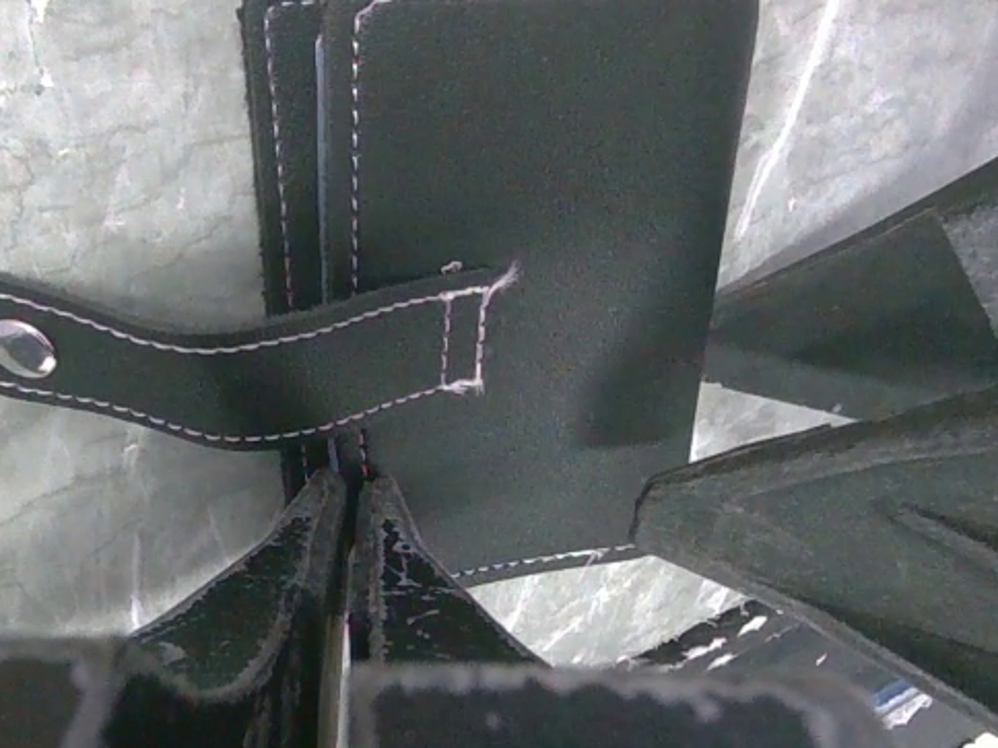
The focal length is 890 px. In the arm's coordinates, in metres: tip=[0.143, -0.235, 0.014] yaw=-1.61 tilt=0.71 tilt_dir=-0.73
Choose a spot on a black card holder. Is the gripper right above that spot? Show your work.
Black card holder: at (530, 194)
Where the gripper would land: (324, 460)
Offset right in the image ≈ 0.025 m
Offset up in the image ≈ 0.049 m
Image right, in the arm's axes = (cos(yaw), sin(yaw)) = (cos(-1.61), sin(-1.61)) = (-0.039, -0.999)
Image up, in the arm's axes = (-sin(yaw), cos(yaw)) = (0.999, -0.039)
Move = offset right × image right + offset up × image up = 0.025 × (-0.039, -0.999) + 0.049 × (0.999, -0.039) = (0.048, -0.027) m
Target = tip + move = (0.143, -0.235) + (0.048, -0.027) = (0.191, -0.262) m
Length of the move = √(0.048² + (-0.027)²) = 0.055 m
Lined up (within 0.02 m)? 0.055 ≥ 0.02, so no
